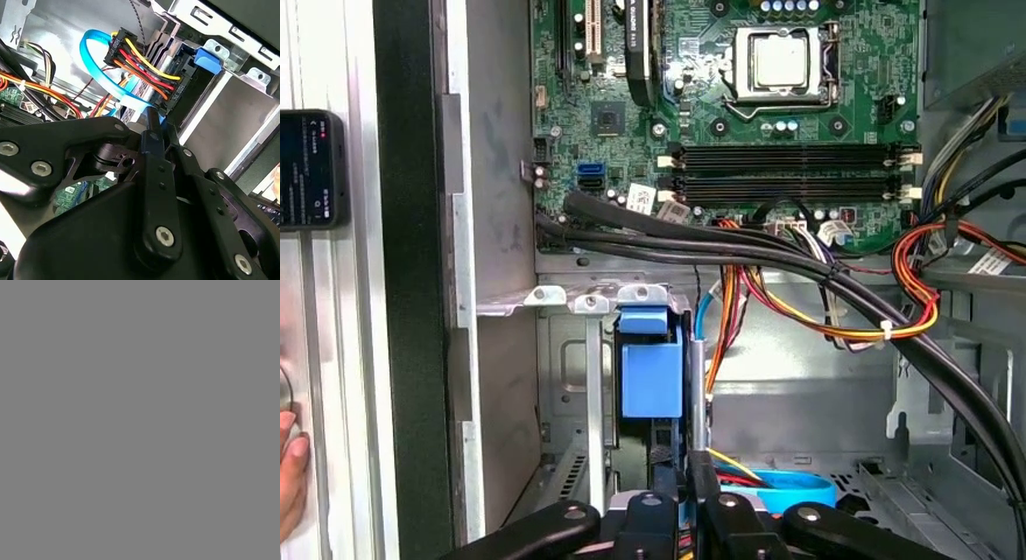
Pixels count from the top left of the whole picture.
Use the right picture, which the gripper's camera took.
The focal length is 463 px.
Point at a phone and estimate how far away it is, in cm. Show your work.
Pixel: (309, 169)
Edges: (315, 110), (315, 230)
Size in pixels = 230 − 110 = 120 px
Physical size ≈ 8.0 cm
Distance from the camera = focal length × physical size ÷ size in pixels = 463 × 8.0 ÷ 120 = 30.9 cm
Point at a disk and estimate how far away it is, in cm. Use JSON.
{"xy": [651, 376], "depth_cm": 16.5}
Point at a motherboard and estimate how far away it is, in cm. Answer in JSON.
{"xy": [781, 105], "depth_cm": 29.2}
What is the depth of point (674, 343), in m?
0.17
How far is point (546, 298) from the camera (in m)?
0.16
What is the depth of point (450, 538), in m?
0.15
